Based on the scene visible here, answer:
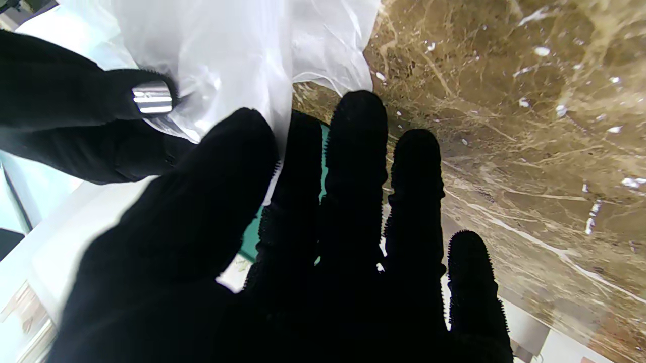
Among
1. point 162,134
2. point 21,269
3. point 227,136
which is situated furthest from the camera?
point 21,269

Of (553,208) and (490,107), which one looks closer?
(490,107)

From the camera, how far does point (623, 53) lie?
0.299 ft

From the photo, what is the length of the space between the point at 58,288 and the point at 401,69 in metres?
0.99

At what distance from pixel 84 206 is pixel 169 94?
104.7 cm

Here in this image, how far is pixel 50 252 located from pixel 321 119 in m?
1.00

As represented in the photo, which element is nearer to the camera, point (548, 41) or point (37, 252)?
point (548, 41)

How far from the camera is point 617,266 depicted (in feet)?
0.61

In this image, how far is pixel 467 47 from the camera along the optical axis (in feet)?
0.41

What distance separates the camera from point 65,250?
792 mm

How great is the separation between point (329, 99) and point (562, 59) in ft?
0.53

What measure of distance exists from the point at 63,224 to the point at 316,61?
3.562ft

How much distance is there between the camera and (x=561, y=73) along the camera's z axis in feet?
0.36

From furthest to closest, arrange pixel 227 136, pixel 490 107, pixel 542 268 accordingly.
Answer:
pixel 542 268, pixel 490 107, pixel 227 136

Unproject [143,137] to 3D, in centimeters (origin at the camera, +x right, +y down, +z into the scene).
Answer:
(-10.7, -2.8, 15.9)

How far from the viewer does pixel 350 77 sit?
0.19 metres

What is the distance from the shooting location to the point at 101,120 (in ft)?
0.38

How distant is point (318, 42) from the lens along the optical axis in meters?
0.18

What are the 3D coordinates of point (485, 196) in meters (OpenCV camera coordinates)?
(0.124, 0.009, 0.216)

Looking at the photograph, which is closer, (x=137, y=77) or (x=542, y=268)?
(x=137, y=77)

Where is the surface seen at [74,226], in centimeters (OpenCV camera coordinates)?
(-77.9, 12.4, 84.2)

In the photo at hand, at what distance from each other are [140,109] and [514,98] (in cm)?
17.3

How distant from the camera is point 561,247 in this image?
8.26 inches
